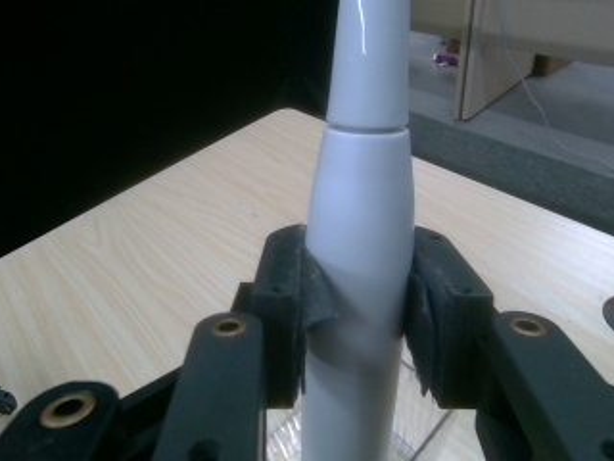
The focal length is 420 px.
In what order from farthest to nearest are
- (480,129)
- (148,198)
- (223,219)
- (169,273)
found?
(480,129)
(148,198)
(223,219)
(169,273)

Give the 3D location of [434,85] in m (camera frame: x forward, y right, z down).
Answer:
(1.992, 0.614, -0.698)

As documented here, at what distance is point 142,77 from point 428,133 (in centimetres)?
122.8

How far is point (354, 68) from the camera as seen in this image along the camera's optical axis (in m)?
0.078

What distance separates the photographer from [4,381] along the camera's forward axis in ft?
1.230

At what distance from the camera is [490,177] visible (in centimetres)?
145.8

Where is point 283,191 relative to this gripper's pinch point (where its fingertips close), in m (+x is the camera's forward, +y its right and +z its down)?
(0.408, -0.040, -0.055)

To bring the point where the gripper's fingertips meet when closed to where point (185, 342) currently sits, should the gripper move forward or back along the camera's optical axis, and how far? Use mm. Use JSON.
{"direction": "forward", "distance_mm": 264}

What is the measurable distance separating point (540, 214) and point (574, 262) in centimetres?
6.9

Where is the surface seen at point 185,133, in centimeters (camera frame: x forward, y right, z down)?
(91.1, -26.5, -21.1)

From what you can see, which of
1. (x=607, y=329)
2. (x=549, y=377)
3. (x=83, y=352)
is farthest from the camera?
(x=83, y=352)

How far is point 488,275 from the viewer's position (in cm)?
38.1

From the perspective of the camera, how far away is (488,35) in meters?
1.468

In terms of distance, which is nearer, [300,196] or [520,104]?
[300,196]

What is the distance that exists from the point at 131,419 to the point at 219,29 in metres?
0.962

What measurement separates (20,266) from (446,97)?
182.7cm

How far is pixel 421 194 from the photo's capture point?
1.571 ft

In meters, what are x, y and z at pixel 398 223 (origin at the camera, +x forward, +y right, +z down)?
(0.085, 0.019, -0.001)

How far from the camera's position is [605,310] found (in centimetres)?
34.5

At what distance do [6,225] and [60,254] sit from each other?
0.322 m

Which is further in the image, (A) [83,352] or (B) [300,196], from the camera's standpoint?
(B) [300,196]

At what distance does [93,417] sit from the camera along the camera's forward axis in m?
0.056

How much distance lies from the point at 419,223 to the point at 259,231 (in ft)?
0.575

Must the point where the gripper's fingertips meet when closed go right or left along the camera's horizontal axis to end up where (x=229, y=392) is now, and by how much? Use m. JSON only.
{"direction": "left", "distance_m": 0.021}

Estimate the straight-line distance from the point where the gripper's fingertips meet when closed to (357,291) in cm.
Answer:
2.6

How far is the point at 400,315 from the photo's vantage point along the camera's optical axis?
92 mm

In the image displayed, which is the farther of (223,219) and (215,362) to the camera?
(223,219)
